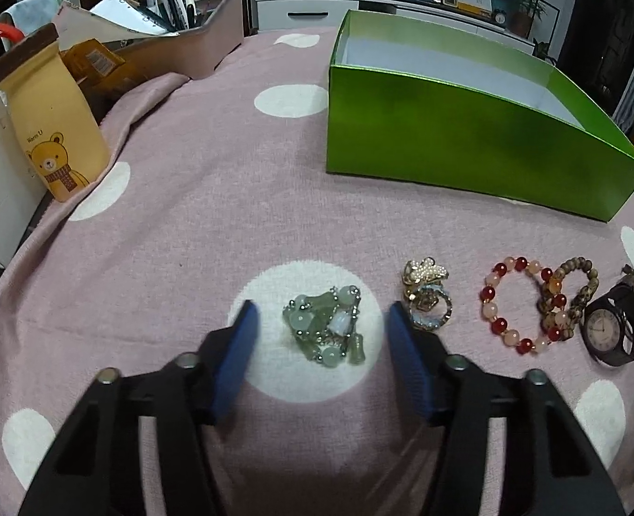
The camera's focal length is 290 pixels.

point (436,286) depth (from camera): 12.6 cm
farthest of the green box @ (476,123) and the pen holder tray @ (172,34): The pen holder tray
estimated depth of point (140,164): 18.6 cm
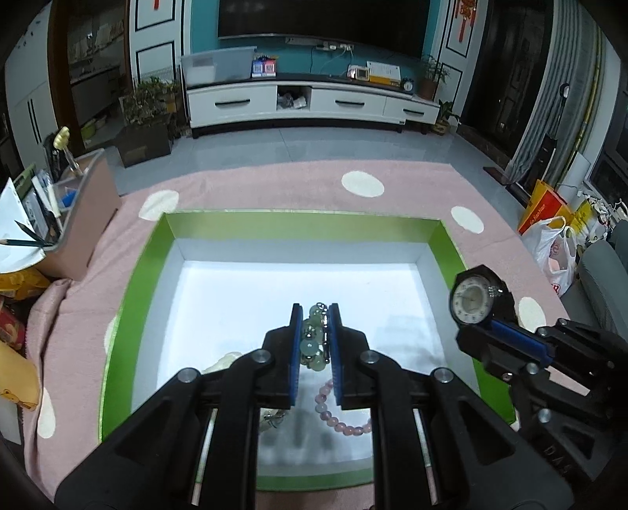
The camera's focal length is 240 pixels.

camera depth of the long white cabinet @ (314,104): 149.0 cm
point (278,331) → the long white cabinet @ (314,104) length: 174.6 cm
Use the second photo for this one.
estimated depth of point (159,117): 121.5 cm
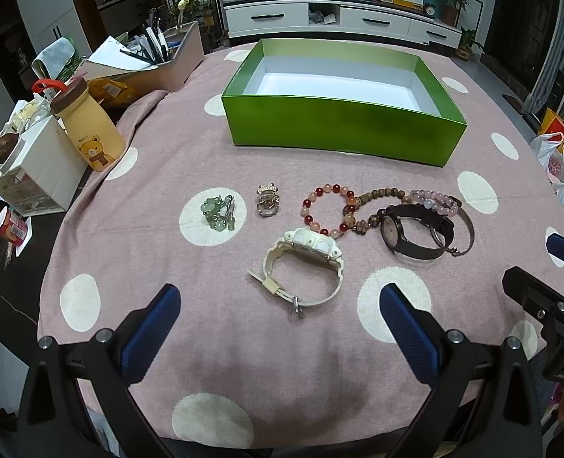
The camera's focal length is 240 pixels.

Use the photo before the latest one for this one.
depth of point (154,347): 16.3 cm
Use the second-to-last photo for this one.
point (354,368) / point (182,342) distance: 17.9 cm
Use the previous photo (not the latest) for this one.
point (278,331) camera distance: 9.7 cm
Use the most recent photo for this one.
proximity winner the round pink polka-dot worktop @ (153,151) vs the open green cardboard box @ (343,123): The open green cardboard box
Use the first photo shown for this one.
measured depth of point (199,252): 14.7 cm
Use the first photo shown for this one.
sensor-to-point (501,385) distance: 6.9 cm
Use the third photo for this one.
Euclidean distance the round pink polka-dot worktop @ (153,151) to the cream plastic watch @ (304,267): 25.9 cm
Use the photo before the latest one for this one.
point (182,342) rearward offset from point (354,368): 10.9 cm
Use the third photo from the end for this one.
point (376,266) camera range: 14.4 cm
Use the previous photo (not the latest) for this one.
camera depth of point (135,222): 27.7 cm
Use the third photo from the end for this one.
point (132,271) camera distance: 13.8 cm
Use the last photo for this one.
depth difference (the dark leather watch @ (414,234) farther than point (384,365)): 5.4 cm
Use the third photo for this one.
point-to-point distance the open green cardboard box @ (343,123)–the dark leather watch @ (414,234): 13.7 cm
